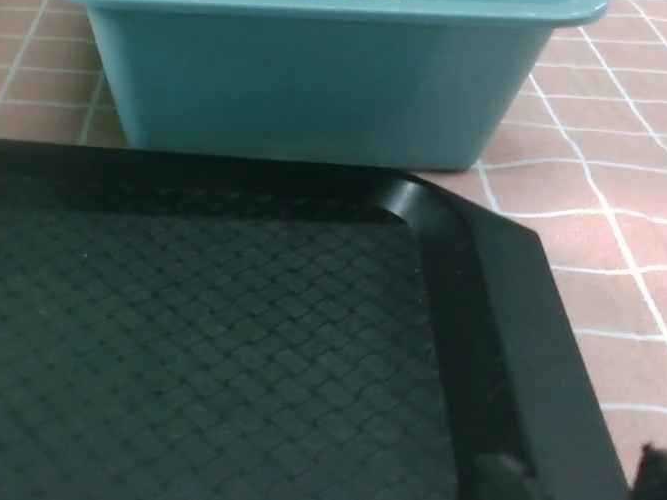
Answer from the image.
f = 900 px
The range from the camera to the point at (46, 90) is 470 millimetres.
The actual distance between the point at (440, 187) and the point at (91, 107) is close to 187 millimetres.
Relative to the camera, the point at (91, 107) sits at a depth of 461 millimetres.
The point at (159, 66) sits 389 millimetres from the camera.
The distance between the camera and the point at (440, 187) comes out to 399 millimetres.
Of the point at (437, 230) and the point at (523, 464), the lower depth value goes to the point at (523, 464).
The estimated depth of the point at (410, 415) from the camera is 307 millimetres.
